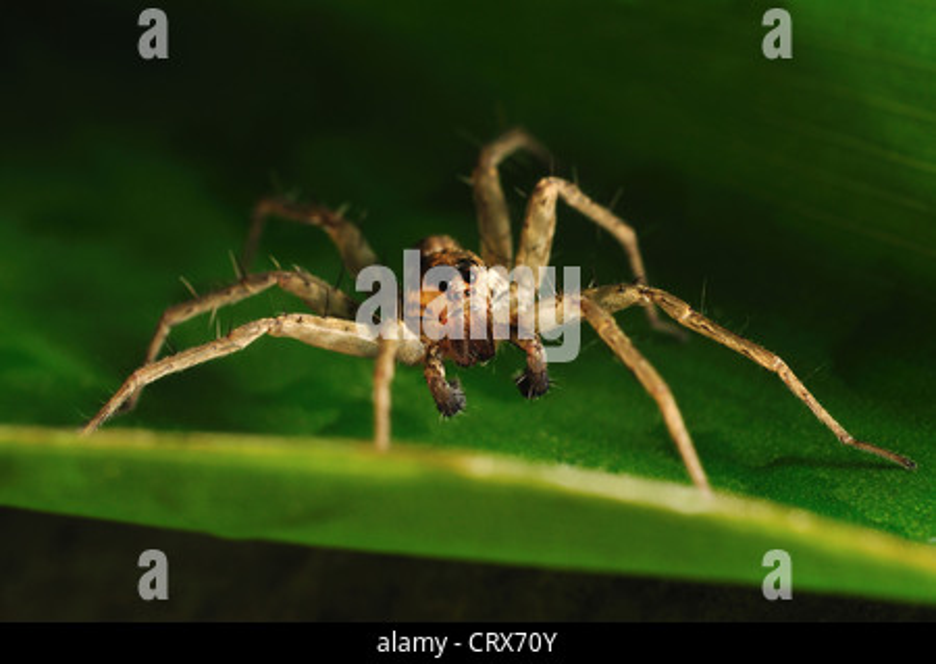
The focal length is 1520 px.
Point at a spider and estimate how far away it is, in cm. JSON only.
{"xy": [483, 348], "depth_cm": 5.3}
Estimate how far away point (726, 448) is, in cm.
4.2
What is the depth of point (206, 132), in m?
0.053
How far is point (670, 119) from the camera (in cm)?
4.6
